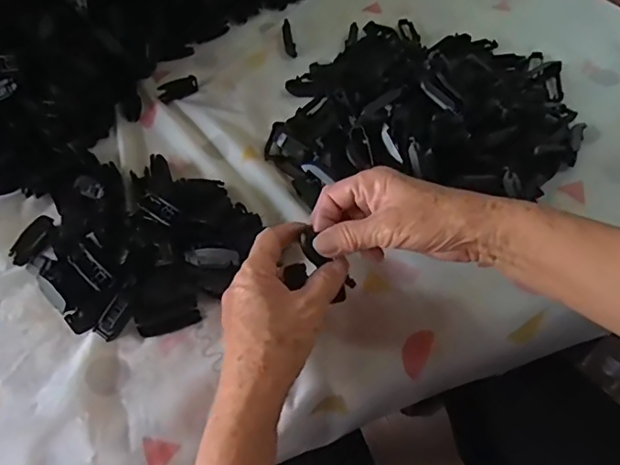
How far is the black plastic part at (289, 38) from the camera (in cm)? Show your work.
Endpoints: (284, 19), (292, 58)
Real size ~ 5.1 cm
Apparent size = sqrt((292 - 284)**2 + (58 - 19)**2) = 40 px
Focal length ~ 510 px
Distance from the camera = focal length * real size / apparent size = 510 * 5.1 / 40 = 65.0 cm
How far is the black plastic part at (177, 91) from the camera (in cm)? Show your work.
Endpoints: (157, 97), (197, 82)
Real size ~ 5.0 cm
Apparent size = sqrt((197 - 157)**2 + (97 - 82)**2) = 43 px
Distance from the camera = focal length * real size / apparent size = 510 * 5.0 / 43 = 59.3 cm
